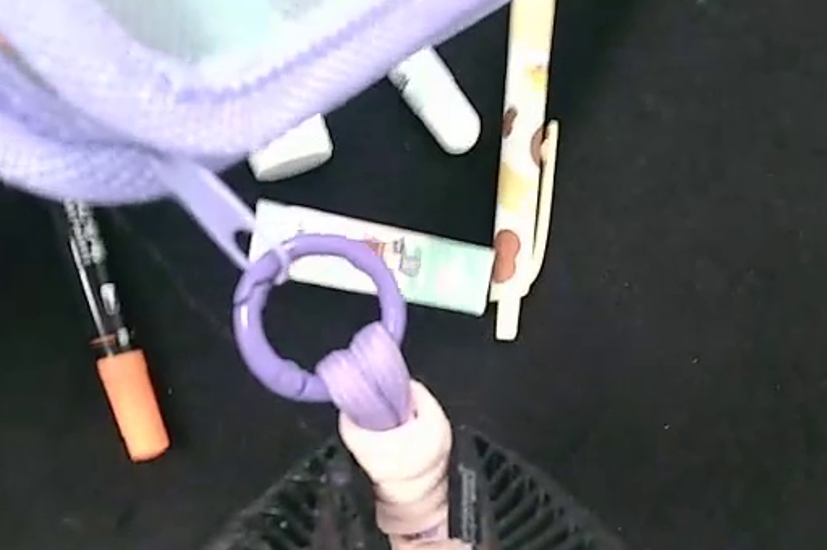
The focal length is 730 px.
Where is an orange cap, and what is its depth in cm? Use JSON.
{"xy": [125, 372], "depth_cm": 17.8}
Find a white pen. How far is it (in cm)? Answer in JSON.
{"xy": [423, 80], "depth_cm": 18.9}
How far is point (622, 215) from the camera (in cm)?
21.3
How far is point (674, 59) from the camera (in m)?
0.214
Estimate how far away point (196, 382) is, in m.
0.191
